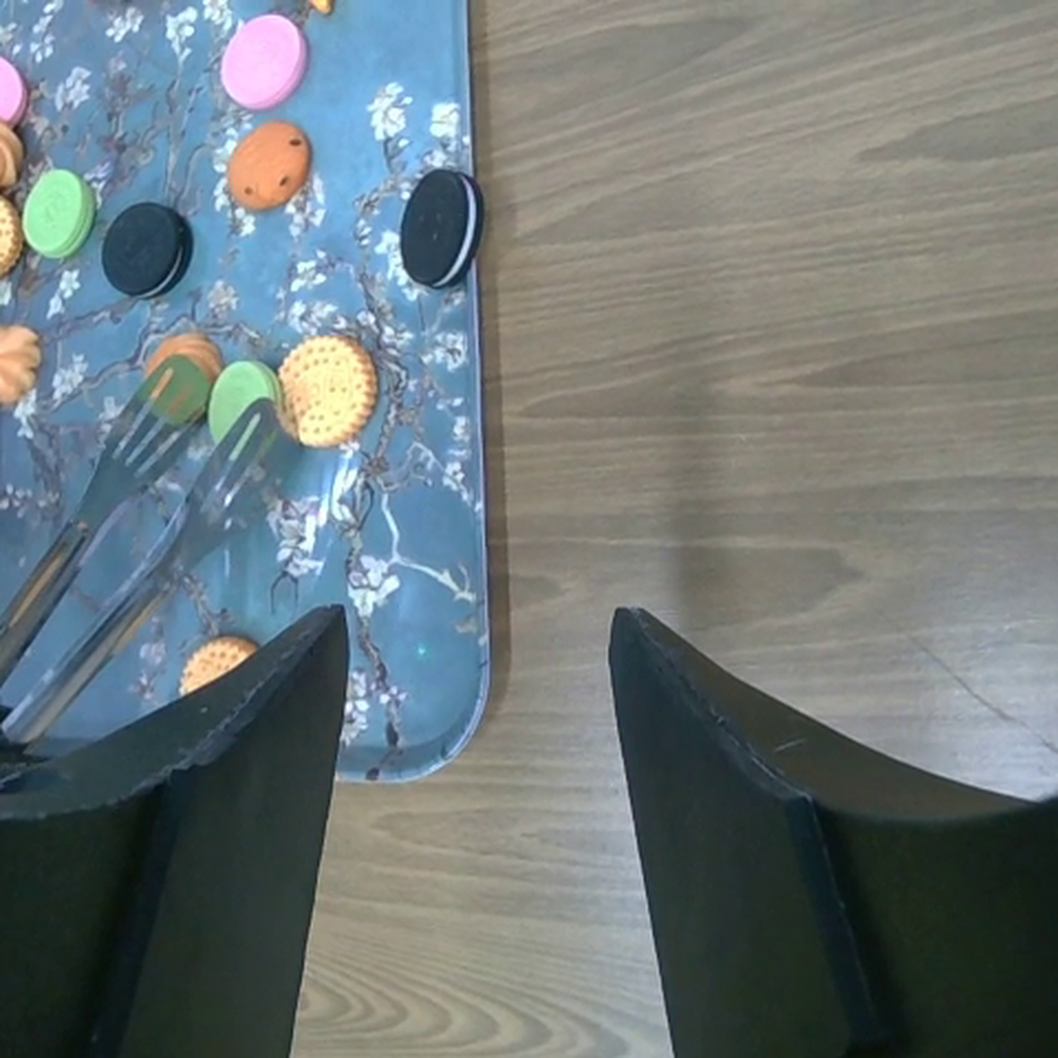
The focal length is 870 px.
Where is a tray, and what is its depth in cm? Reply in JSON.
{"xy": [371, 527], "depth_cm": 36.9}
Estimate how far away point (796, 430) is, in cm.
31.3
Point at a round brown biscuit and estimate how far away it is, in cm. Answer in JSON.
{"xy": [327, 375], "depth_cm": 37.0}
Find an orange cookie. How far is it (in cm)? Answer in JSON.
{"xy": [270, 166], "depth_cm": 39.4}
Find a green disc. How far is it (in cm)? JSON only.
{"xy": [58, 214], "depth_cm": 44.1}
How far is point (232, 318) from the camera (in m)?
0.404
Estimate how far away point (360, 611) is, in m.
0.368
